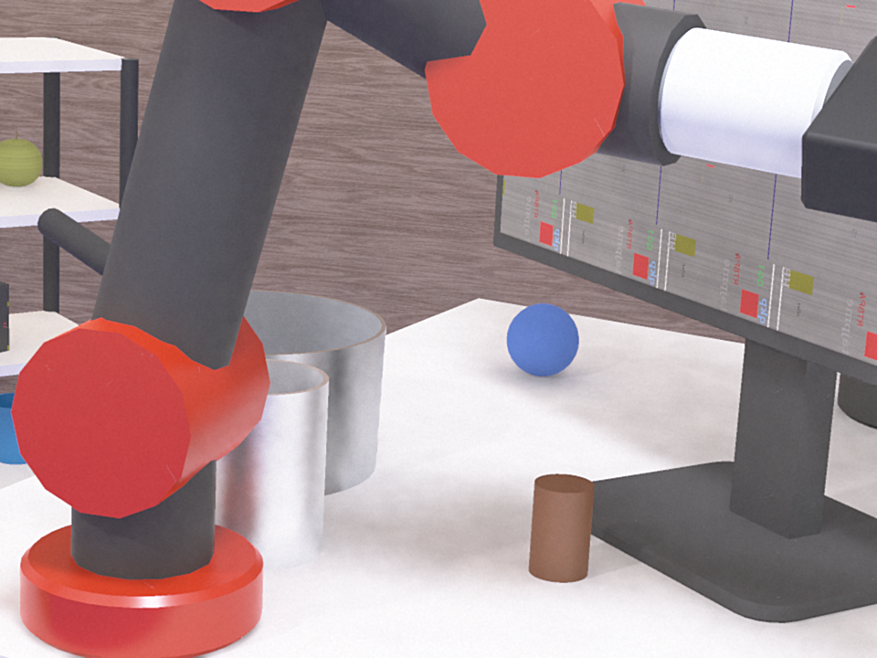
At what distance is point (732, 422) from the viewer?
1.422m

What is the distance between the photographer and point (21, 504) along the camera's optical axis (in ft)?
3.856

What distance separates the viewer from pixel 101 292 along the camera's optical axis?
95.8 cm

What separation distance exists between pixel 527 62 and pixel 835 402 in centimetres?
66.3

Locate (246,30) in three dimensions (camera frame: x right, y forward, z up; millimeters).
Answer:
(-89, 894, 137)

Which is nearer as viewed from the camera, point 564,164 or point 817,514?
point 564,164

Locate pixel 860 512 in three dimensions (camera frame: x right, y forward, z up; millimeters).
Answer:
(263, 1211, -114)

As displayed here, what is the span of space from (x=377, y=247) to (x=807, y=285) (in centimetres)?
252.4

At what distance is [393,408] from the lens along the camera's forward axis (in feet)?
4.629

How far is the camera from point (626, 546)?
1.143 meters

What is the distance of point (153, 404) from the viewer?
0.932 m

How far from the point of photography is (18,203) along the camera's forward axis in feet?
7.387

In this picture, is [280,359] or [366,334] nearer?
[280,359]

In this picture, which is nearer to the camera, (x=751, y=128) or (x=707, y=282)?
(x=751, y=128)

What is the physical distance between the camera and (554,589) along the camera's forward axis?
42.76 inches

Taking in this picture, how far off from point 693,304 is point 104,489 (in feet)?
1.366

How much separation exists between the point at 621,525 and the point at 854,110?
381 mm
